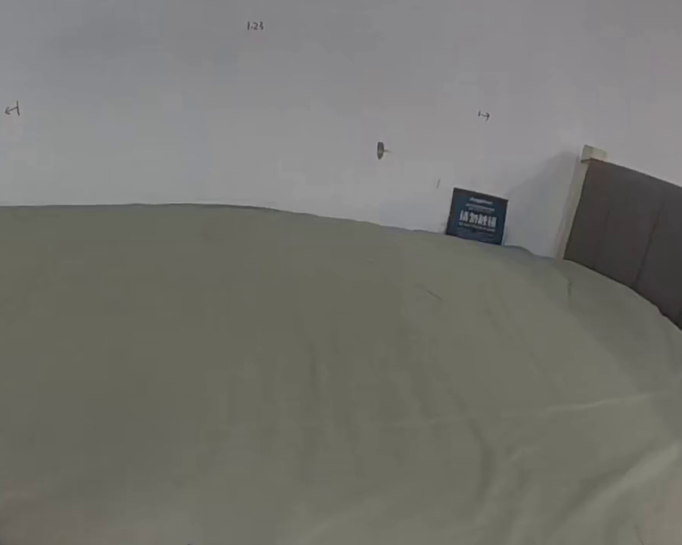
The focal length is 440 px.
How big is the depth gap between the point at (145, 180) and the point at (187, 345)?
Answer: About 65.2 cm
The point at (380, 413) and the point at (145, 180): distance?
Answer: About 94.1 cm
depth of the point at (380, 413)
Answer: About 35.7 cm
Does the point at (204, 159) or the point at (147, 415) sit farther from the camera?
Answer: The point at (204, 159)
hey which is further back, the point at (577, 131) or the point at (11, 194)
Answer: The point at (577, 131)
